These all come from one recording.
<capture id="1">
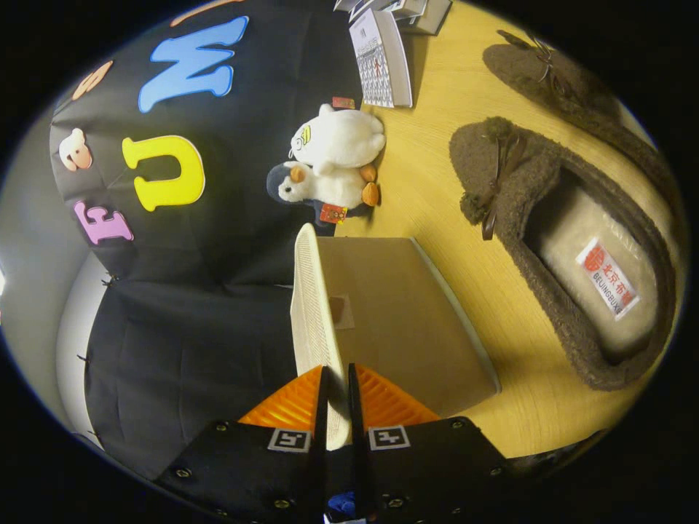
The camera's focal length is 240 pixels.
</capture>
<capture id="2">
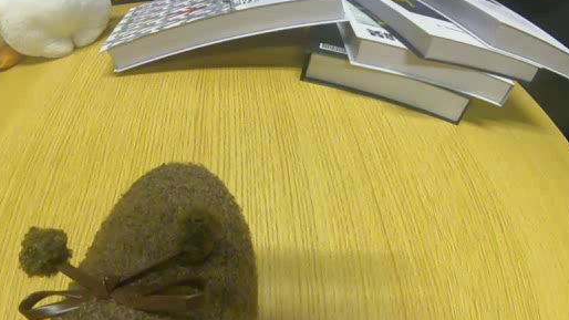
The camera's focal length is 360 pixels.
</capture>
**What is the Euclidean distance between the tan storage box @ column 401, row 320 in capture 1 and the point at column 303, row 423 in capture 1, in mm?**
Close to 156 millimetres.

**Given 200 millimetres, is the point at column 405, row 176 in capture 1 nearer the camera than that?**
Nope

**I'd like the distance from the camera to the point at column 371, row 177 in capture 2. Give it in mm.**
Depth: 258 millimetres.

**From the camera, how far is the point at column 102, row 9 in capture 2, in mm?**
About 402 millimetres from the camera.

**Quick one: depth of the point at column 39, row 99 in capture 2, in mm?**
Around 324 millimetres.

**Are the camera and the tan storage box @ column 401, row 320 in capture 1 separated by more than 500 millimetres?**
Nope

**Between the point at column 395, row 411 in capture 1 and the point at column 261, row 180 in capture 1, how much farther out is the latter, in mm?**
Just about 603 millimetres.

